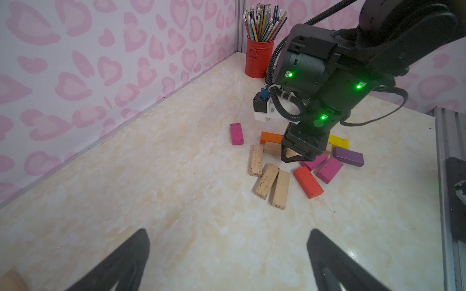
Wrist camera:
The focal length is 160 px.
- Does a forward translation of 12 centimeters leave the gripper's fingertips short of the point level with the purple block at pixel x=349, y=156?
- Yep
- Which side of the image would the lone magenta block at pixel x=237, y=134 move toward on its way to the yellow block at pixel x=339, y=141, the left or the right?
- Right
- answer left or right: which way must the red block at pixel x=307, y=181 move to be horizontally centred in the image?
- Left
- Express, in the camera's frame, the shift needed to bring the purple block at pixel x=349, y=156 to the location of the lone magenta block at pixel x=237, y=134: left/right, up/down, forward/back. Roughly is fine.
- Left: 26 centimeters; up: 5 centimeters; forward: 5 centimeters
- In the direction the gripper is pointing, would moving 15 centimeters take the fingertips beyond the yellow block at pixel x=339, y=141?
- Nope
